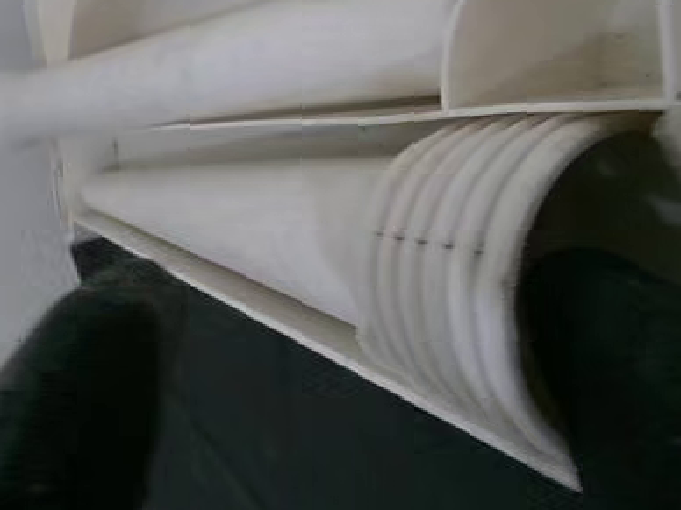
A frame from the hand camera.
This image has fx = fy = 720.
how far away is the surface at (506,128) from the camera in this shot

~0.091 m

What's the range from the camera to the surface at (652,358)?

~0.071 m

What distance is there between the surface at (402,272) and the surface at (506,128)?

~0.022 m

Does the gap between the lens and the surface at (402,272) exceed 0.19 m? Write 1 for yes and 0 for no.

0

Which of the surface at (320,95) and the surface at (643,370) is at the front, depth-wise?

the surface at (643,370)

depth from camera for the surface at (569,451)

~0.086 m

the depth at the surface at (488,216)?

~0.082 m

